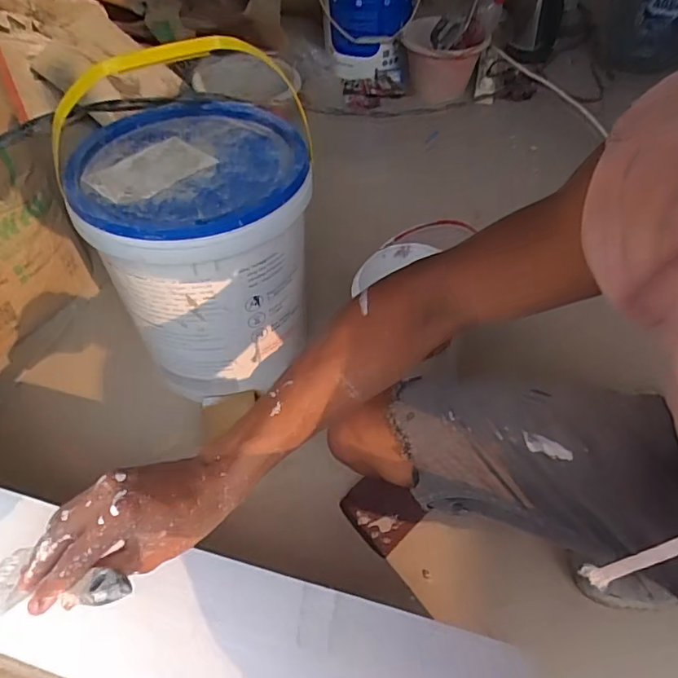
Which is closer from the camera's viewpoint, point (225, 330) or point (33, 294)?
point (225, 330)

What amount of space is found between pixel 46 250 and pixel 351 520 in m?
0.680

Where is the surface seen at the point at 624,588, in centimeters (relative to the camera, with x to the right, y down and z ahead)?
(35.4, 30.9, 65.8)

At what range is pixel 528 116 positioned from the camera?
152.2cm

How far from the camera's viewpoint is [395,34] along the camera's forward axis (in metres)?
1.698

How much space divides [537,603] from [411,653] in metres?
0.279

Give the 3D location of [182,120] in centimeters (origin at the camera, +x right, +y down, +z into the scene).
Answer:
(-22.8, -31.7, 77.1)

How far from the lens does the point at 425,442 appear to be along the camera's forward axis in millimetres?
566

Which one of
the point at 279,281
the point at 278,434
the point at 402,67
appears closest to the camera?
the point at 278,434

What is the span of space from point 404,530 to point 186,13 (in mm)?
1521

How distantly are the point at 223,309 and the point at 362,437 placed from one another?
25.5 cm

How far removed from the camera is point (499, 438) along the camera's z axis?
1.754ft

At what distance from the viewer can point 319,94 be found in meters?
1.664

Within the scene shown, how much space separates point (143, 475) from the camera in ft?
1.299

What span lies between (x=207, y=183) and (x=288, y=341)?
26.3 centimetres

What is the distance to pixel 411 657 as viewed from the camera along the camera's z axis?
1.517ft

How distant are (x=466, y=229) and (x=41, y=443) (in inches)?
28.87

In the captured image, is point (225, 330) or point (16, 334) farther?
point (16, 334)

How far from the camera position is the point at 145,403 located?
910 millimetres

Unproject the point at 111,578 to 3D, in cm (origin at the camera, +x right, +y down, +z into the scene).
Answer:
(-14.7, 15.5, 34.4)

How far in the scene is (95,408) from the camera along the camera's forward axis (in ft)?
2.897

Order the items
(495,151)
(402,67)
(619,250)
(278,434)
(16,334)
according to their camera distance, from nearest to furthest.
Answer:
(619,250) → (278,434) → (16,334) → (495,151) → (402,67)

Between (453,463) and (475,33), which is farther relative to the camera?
(475,33)
